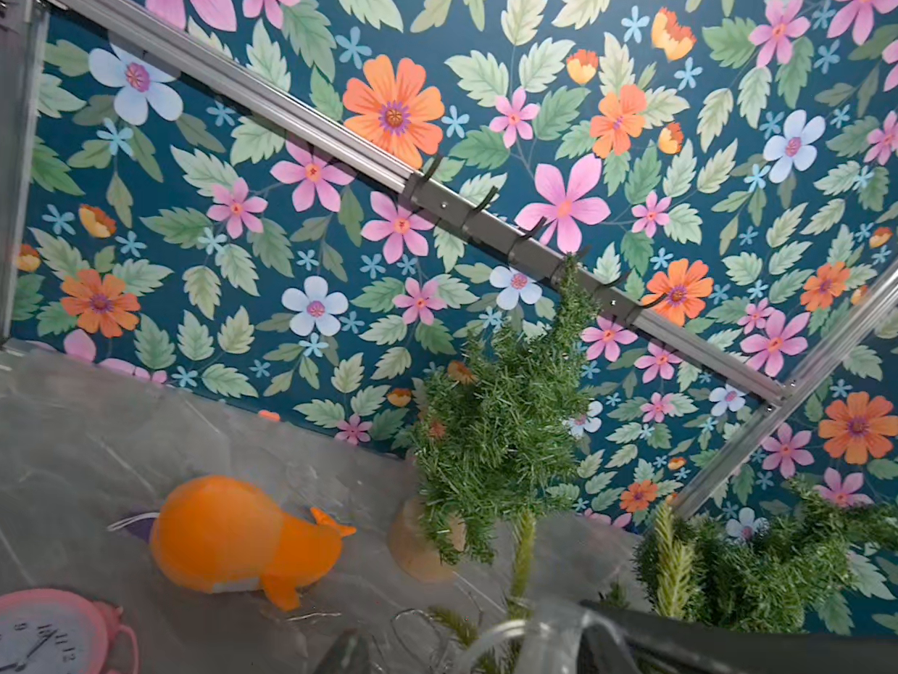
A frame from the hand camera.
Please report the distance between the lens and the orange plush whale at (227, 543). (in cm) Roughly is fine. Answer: 46
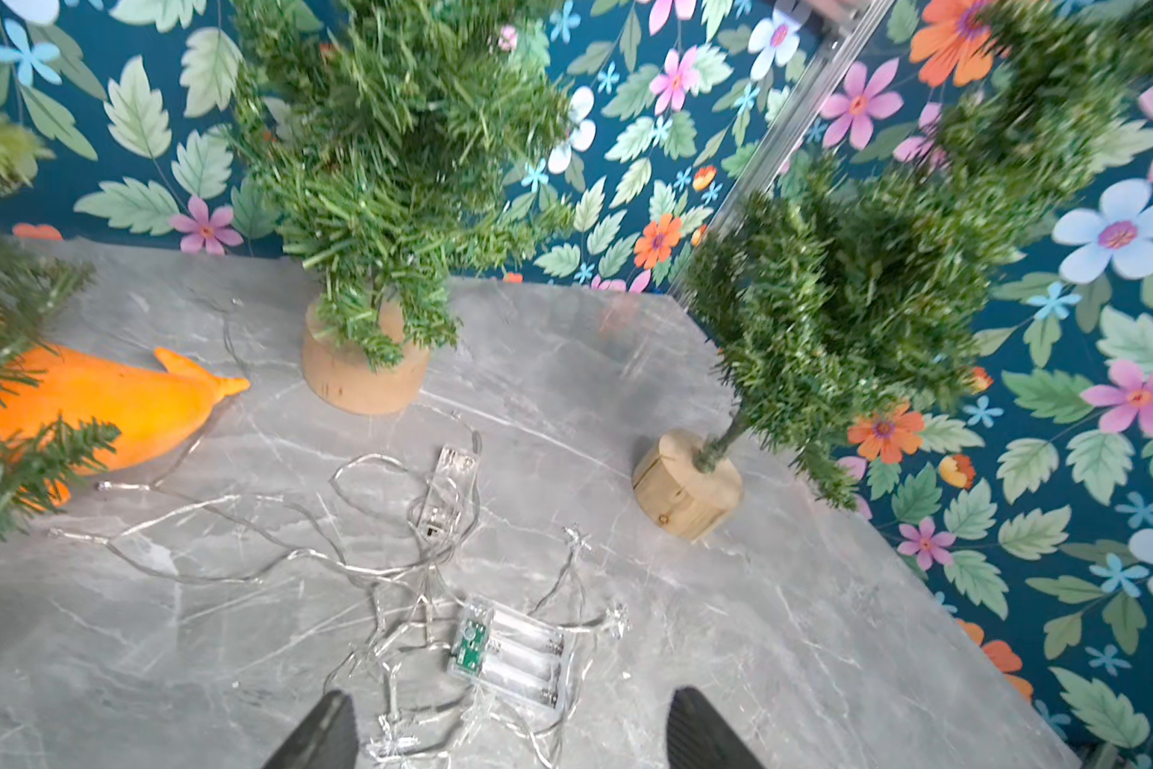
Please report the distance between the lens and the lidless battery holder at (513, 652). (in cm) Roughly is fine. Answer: 35
